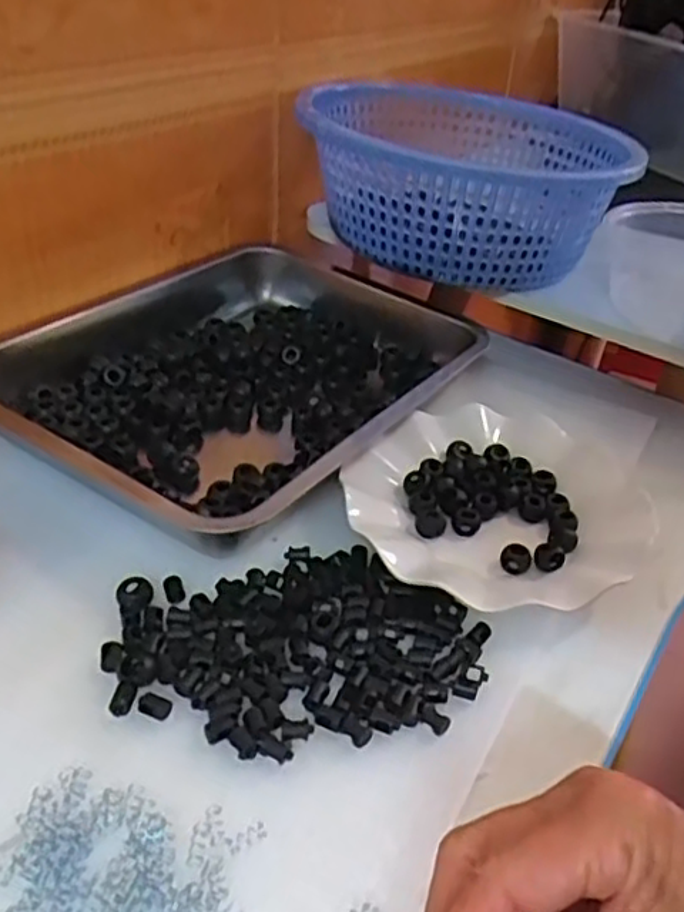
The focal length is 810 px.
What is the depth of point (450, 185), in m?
0.637
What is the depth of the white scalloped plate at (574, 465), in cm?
51.1
